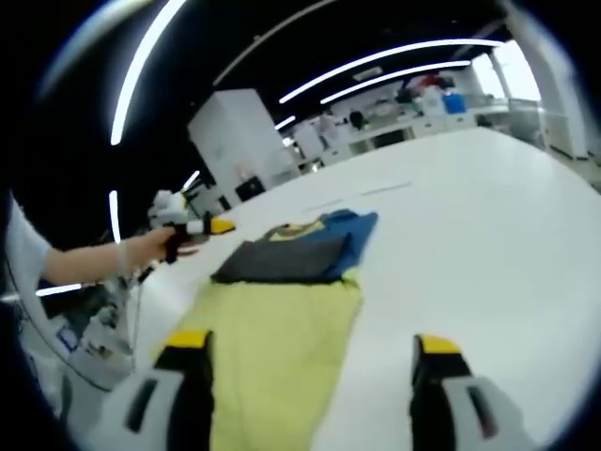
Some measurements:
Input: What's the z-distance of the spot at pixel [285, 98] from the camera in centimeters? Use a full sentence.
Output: From the look of it, the spot at pixel [285, 98] is 396.6 centimetres from the camera.
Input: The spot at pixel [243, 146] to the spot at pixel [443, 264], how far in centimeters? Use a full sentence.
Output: The estimated distance from the spot at pixel [443, 264] to the spot at pixel [243, 146] is 296.1 centimetres.
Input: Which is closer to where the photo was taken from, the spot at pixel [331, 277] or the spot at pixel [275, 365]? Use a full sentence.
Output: Depth-wise, of the spot at pixel [331, 277] and the spot at pixel [275, 365], the nearer is the spot at pixel [275, 365].
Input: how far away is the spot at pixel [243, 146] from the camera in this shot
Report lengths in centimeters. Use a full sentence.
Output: The distance from the camera to the spot at pixel [243, 146] is 252.4 centimetres.
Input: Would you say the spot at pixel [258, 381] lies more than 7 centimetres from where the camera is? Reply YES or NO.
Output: YES
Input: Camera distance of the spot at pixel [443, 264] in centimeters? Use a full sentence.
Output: The spot at pixel [443, 264] is at a depth of 16.8 centimetres.
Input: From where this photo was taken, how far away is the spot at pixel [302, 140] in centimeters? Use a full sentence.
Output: In camera coordinates, the spot at pixel [302, 140] has a depth of 230.6 centimetres.
